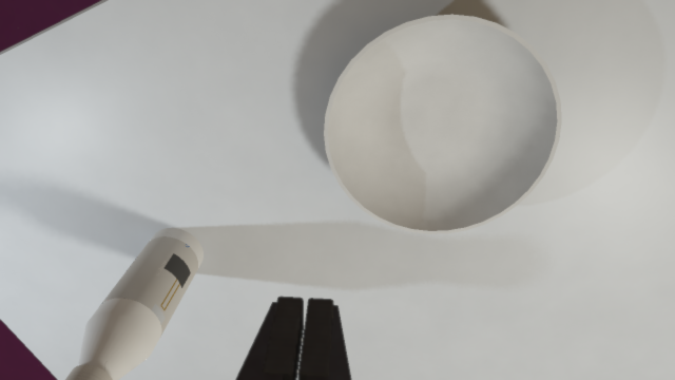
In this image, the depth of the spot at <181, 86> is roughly 379 mm.
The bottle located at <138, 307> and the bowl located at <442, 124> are 271 mm apart.
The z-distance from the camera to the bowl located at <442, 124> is 371 mm.
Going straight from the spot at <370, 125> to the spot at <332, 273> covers 158 mm.
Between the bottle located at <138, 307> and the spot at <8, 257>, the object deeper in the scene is the spot at <8, 257>.
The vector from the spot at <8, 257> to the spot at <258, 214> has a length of 270 mm.
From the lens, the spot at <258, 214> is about 431 mm away.
